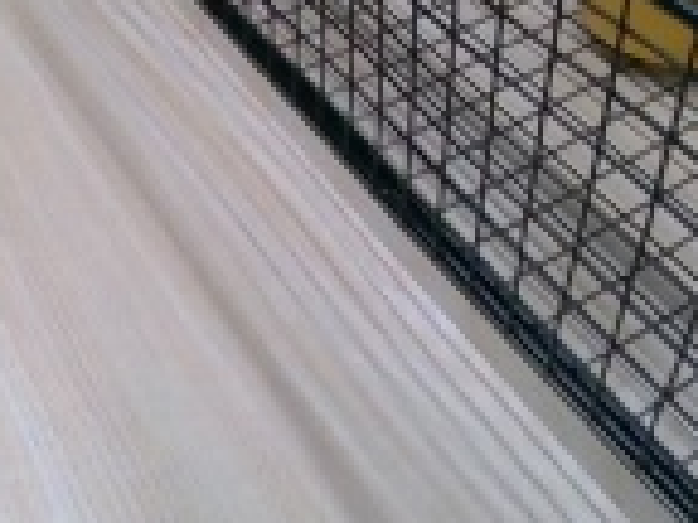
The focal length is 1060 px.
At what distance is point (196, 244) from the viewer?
0.866 feet

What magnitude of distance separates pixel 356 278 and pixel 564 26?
0.107 meters

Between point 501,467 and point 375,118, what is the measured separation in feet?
0.345

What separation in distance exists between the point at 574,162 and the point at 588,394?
0.070m

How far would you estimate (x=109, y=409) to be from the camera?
0.234m

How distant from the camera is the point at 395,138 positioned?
0.924ft

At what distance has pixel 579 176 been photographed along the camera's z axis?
0.263 m

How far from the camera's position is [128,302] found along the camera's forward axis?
0.253m

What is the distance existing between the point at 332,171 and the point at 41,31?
0.115 m

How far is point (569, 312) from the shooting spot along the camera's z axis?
0.801 ft

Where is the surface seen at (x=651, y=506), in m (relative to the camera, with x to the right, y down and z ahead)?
(0.057, 0.047, 0.218)

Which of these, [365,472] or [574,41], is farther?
[574,41]

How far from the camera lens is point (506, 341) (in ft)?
0.796

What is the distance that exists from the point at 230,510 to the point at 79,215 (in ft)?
0.308

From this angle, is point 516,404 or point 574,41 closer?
point 516,404

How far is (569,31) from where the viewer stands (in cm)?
30.5

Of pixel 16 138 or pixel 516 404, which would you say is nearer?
pixel 516 404

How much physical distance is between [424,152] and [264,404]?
0.083m

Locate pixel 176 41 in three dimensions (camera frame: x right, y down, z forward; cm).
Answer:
(-5.3, -6.8, 31.5)

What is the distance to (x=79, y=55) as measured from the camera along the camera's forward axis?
1.030 ft

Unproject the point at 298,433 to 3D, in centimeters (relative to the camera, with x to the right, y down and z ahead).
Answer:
(-1.2, 3.7, 22.9)
